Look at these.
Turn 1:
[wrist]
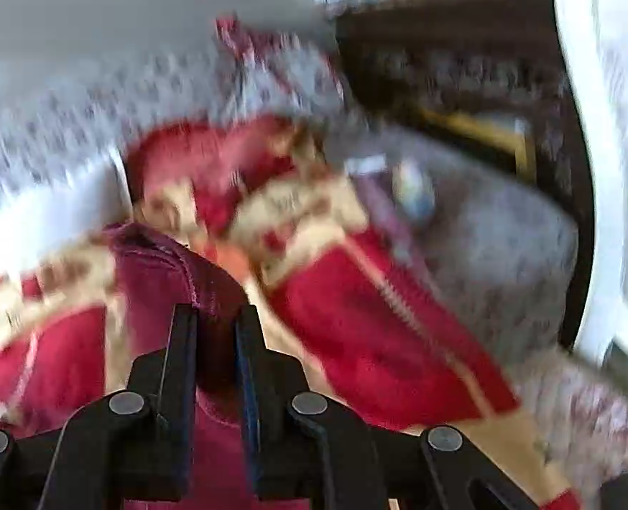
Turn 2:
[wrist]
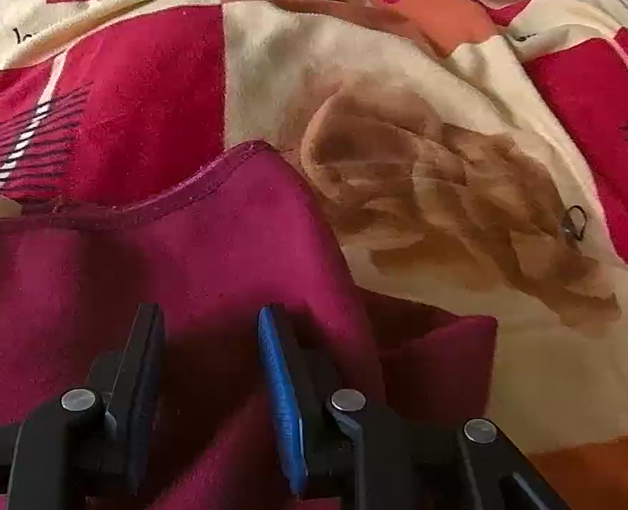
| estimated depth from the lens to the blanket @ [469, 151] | 10 in |
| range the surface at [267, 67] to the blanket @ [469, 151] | 5 in |
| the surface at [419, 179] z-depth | 9 in |
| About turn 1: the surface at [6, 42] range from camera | 39 in |
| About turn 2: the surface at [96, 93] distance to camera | 9 in |
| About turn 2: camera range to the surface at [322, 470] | 3 in |
